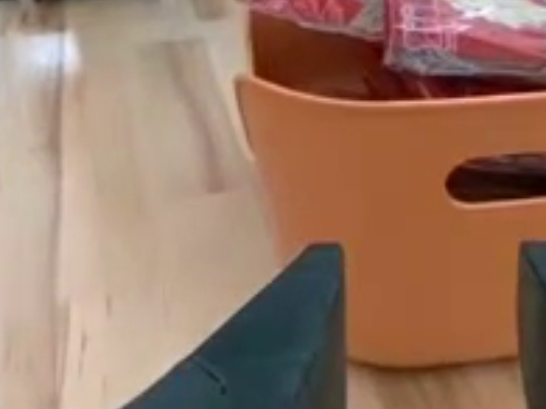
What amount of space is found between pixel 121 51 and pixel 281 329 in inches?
21.42

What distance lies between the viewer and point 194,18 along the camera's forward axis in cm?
64.6

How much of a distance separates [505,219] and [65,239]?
0.219 metres

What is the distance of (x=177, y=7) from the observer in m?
0.670

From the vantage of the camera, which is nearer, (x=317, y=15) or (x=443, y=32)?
(x=443, y=32)

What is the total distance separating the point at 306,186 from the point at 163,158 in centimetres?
22.0

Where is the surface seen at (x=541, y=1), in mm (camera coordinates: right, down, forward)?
(107, -80, 346)

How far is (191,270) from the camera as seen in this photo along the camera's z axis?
395 millimetres

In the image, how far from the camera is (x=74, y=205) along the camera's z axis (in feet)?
1.465

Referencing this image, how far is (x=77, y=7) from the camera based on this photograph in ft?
2.238

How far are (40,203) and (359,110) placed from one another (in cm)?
24.1

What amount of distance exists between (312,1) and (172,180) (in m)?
0.126

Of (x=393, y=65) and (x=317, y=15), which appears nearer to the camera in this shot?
(x=393, y=65)

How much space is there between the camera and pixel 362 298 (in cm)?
30.0

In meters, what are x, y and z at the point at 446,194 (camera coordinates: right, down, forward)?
(0.053, -0.003, 0.273)

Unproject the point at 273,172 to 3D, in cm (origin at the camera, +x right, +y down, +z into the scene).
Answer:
(0.1, -1.0, 27.2)

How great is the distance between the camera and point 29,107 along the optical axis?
1.781ft

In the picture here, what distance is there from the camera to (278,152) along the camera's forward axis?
0.869 feet

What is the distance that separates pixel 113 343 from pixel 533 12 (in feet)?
0.674

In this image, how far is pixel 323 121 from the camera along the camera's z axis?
255mm
